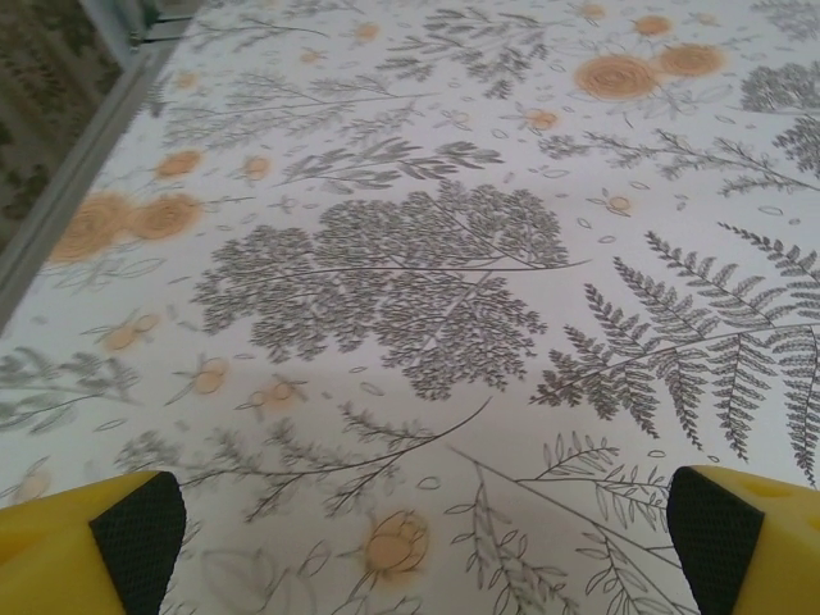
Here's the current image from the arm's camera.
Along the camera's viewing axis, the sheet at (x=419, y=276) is 0.206 meters out.
